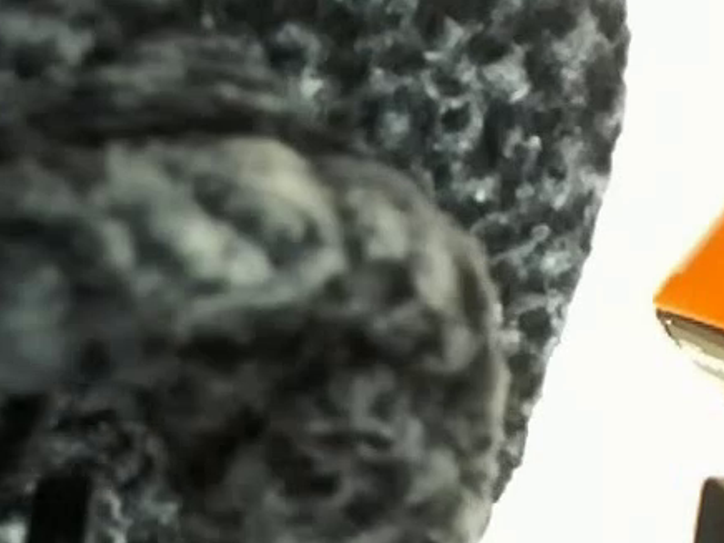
Prompt: So how far away from us is point (x=630, y=394) in this picture?
Response: 34.9 cm.

Prompt: So how far away from us is point (x=585, y=445) in this picture?
Response: 34.7 cm.

Prompt: So how far away from us is point (x=641, y=520) in this picture?
Response: 36.3 cm.

Prompt: So how far away from us is point (x=699, y=120) in this picture?
Response: 33.8 cm.

